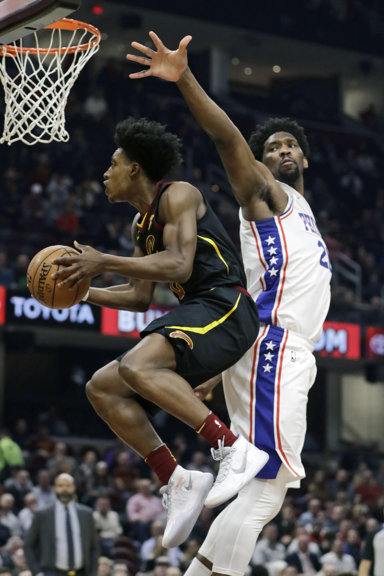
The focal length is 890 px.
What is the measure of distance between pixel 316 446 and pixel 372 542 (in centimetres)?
1207

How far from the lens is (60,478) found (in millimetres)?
8344

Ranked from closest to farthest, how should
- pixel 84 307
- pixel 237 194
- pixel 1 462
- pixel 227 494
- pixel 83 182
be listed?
pixel 227 494 < pixel 237 194 < pixel 1 462 < pixel 84 307 < pixel 83 182

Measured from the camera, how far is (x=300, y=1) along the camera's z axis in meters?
23.7

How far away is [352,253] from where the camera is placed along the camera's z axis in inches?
796

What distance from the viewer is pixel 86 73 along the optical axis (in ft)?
64.6

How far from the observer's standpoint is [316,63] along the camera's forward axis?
2523cm

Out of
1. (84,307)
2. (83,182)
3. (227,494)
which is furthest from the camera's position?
(83,182)

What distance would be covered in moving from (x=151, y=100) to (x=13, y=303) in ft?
26.0

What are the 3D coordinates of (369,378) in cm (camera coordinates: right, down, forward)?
(373, 190, 1875)

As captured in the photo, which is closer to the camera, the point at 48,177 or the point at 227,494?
the point at 227,494

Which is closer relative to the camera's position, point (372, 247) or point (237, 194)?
point (237, 194)

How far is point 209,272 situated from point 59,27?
2148 mm

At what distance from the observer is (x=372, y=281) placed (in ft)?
63.7

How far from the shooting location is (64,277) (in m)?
4.07

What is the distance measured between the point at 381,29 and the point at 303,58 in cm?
230

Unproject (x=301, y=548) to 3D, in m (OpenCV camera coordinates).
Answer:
(1.37, 3.28, 11.21)

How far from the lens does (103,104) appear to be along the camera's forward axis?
19062 mm

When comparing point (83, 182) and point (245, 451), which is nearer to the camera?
point (245, 451)

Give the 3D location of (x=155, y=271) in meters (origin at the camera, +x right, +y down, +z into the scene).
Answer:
(-0.17, -0.08, 4.06)

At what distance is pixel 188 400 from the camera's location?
4.10 meters

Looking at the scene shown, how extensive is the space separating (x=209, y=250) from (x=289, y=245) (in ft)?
1.73

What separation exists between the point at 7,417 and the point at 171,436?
10.2ft
